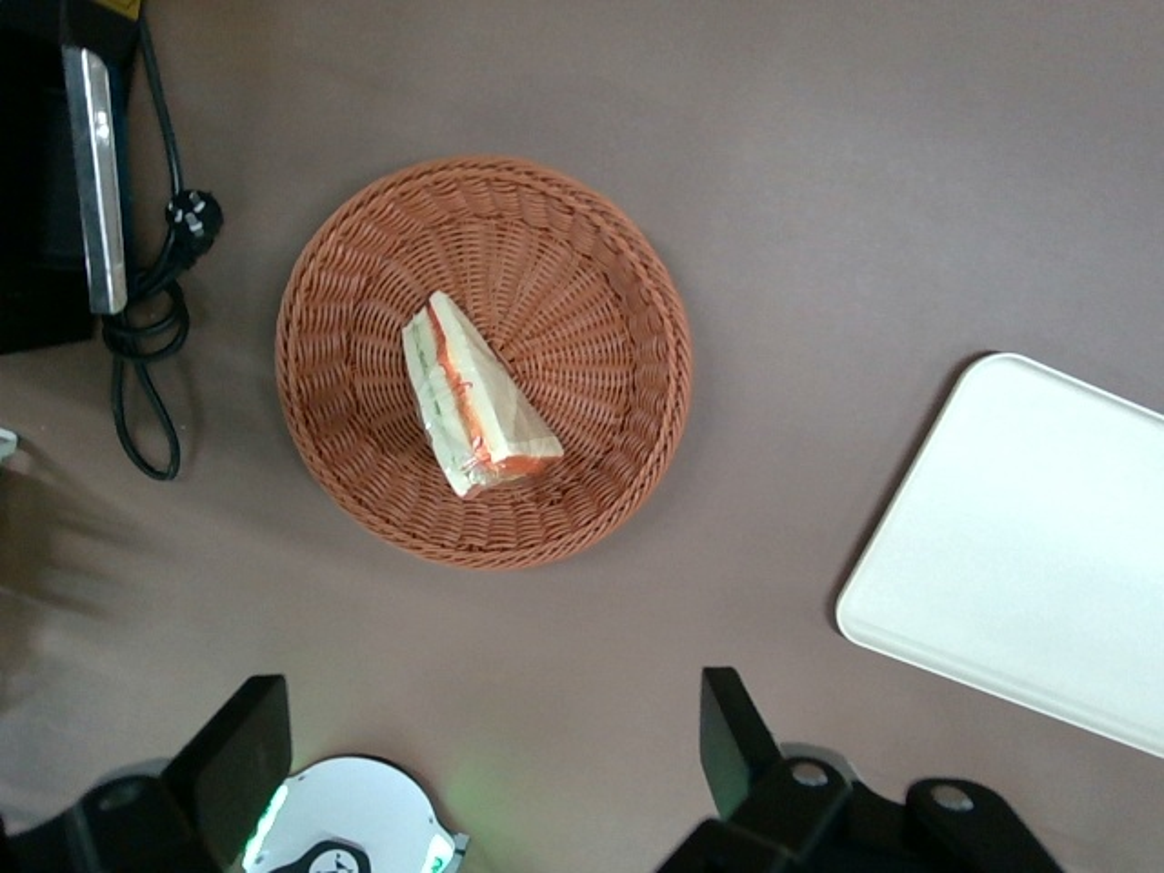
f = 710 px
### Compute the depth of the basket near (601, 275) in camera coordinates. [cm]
51.2

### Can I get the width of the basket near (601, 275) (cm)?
29.1

